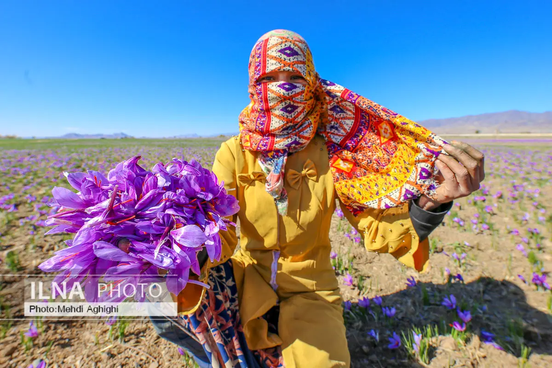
Operator: Jaw opening for the dark cuff located at column 427, row 218? Round it.
Robot: A grasp on the dark cuff located at column 427, row 218 requires a jaw opening of about 0.09 m.
Operator: distance from camera to the bouquet of purple flowers? Round it.
Robot: The bouquet of purple flowers has a depth from the camera of 0.41 m.
Operator: Can u tell how long the bouquet of purple flowers is
Round it.
Robot: The estimate for the length of the bouquet of purple flowers is 0.28 m.
Operator: How far away from the viewer does the dark cuff located at column 427, row 218 sit? Round it.
Robot: Looking through the camera, the dark cuff located at column 427, row 218 is about 0.63 m away.
